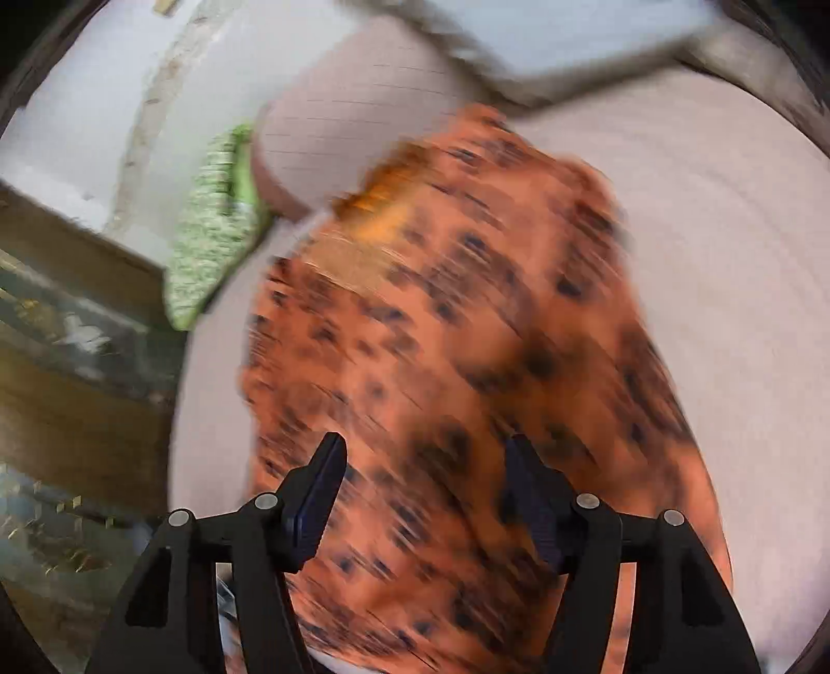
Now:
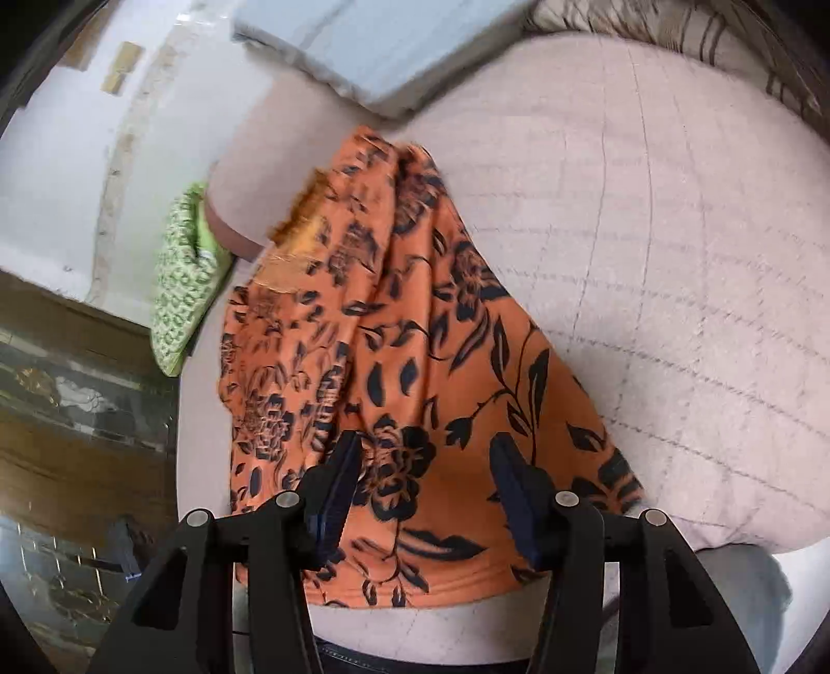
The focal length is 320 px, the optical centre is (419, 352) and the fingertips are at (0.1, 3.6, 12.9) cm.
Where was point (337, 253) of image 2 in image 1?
[442, 269]
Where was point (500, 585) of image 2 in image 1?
out of view
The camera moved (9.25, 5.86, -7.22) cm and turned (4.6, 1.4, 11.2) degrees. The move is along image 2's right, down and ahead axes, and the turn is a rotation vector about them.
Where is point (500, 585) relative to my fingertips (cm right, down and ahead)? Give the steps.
Match in image 1: out of view, so can't triangulate
Depth ~ 13.5 cm
Right of the camera ~ 4.4 cm
Down from the camera ~ 12.5 cm
From the fingertips = (right, down, depth) - fingertips = (4.4, 12.5, 13.5) - (0.1, 3.6, 12.9) = (4.3, 8.9, 0.6) cm
If I closed now, would that point be between the fingertips? no
